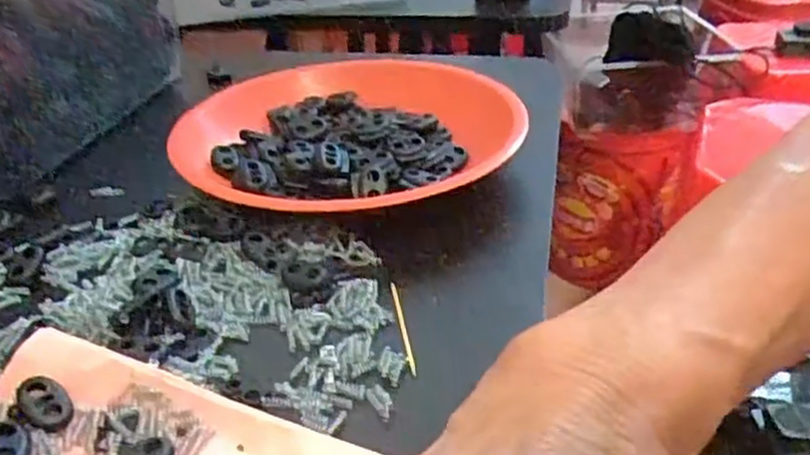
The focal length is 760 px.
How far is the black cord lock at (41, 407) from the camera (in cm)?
26.6
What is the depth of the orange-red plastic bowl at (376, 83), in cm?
43.3
